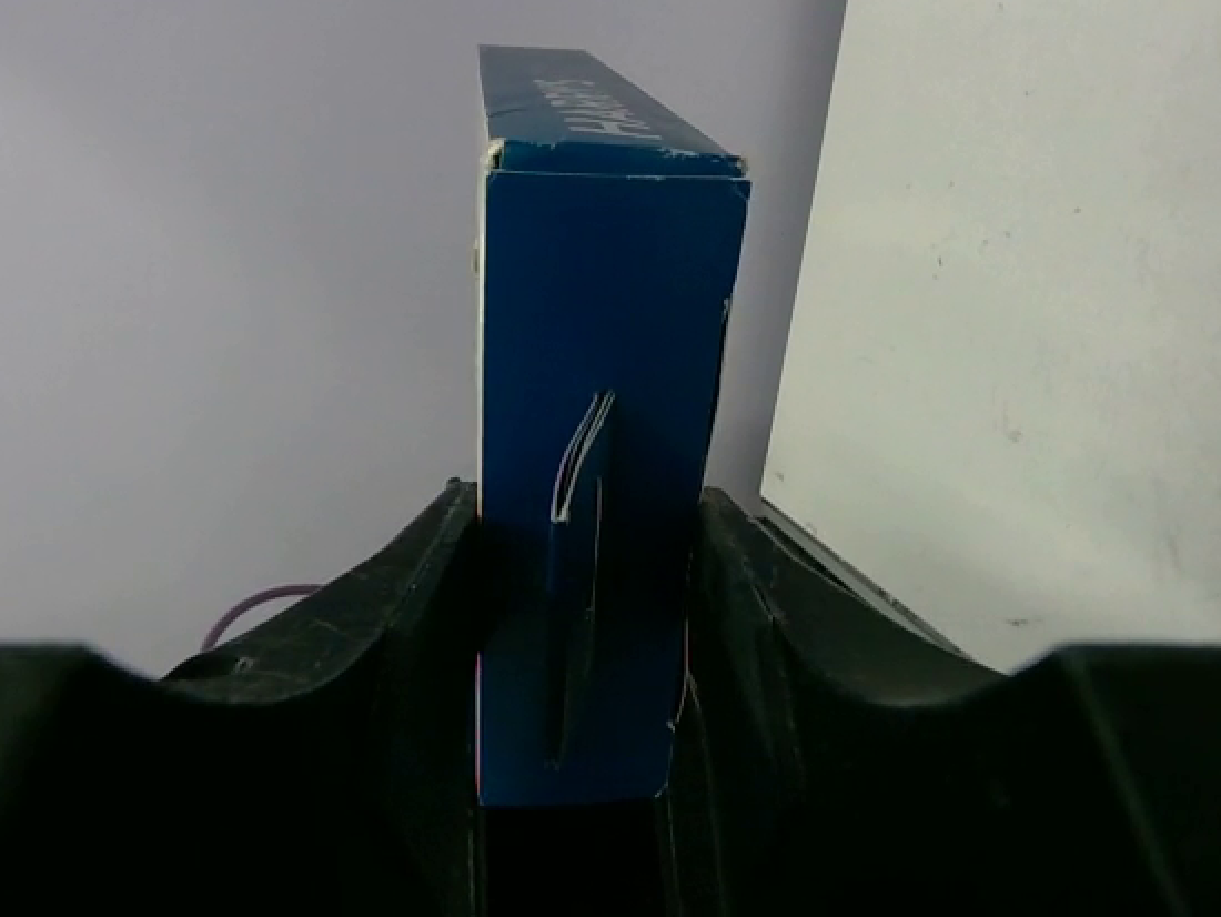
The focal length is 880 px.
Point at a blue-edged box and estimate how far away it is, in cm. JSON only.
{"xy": [611, 205], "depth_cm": 10.9}
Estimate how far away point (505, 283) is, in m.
0.112
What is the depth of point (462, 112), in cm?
70.6
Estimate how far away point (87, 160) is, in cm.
64.3
